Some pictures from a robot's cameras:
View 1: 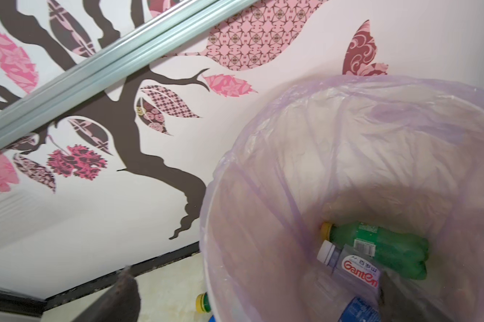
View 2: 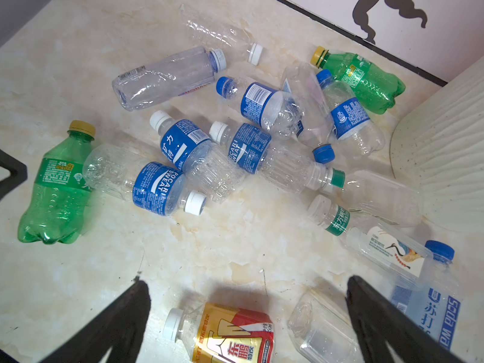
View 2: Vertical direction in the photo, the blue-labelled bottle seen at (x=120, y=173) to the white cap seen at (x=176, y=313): down.
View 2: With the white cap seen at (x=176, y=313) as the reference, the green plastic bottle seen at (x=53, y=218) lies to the left in the picture.
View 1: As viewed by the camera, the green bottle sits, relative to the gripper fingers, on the right.
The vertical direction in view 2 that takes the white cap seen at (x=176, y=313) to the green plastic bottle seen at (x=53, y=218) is up.
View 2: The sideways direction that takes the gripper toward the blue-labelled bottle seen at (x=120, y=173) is left.
